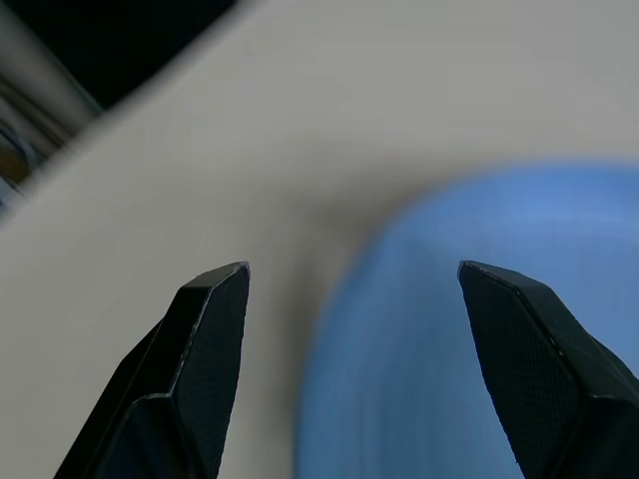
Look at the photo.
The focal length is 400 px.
Estimate the distance that separates the spot at pixel x=366, y=318 and the spot at pixel x=401, y=398.
[A] 5.6 centimetres
[B] 0.7 centimetres
[C] 2.8 centimetres
[D] 1.4 centimetres
C
Estimate the distance that separates the spot at pixel x=368, y=365 and the spot at pixel x=244, y=44.
[A] 25.2 centimetres
[B] 14.7 centimetres
A
Estimate the distance that separates the spot at pixel x=480, y=250 and the spot at pixel x=487, y=223.
1.4 centimetres
If I'm looking through this camera, how far away is the spot at pixel x=244, y=44?
[A] 18.3 centimetres
[B] 11.8 centimetres
[C] 7.6 centimetres
[D] 28.5 centimetres
D
Camera distance of the spot at pixel x=336, y=445?
[A] 21.8 centimetres
[B] 11.5 centimetres
[C] 41.6 centimetres
B
I want to know how far the spot at pixel x=401, y=398 is from the camera.
[A] 12.6 centimetres
[B] 20.2 centimetres
[C] 7.8 centimetres
A
How do the spot at pixel x=487, y=223 and the spot at pixel x=368, y=365 compare, which is closer to the camera?
[A] the spot at pixel x=368, y=365
[B] the spot at pixel x=487, y=223
A
